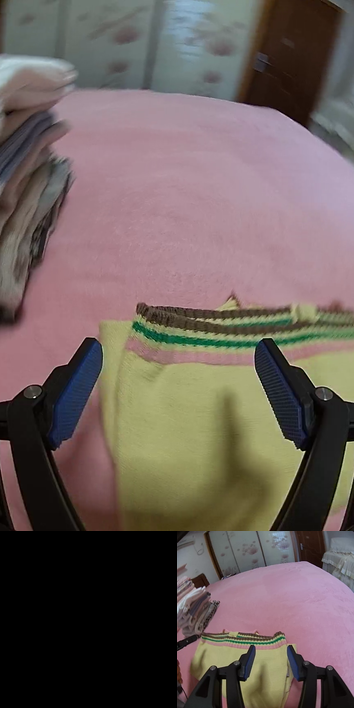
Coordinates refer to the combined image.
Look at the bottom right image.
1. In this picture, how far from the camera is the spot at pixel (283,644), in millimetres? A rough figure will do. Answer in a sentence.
The estimated depth of the spot at pixel (283,644) from the camera is 175 mm.
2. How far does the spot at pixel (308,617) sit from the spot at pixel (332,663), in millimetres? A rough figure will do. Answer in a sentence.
The spot at pixel (332,663) and the spot at pixel (308,617) are 155 mm apart.
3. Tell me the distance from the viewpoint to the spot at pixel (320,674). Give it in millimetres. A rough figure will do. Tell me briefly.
The depth of the spot at pixel (320,674) is 55 mm.
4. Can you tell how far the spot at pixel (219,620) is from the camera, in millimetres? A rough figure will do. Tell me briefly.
The spot at pixel (219,620) sits 371 mm from the camera.
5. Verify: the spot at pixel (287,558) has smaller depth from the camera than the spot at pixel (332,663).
no
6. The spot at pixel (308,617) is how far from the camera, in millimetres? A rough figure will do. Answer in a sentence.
From the lens, the spot at pixel (308,617) is about 236 mm away.
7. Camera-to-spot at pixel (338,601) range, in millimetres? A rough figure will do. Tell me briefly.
The spot at pixel (338,601) sits 248 mm from the camera.
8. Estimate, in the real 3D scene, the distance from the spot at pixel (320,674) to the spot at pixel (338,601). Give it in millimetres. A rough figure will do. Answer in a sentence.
The distance from the spot at pixel (320,674) to the spot at pixel (338,601) is 349 mm.
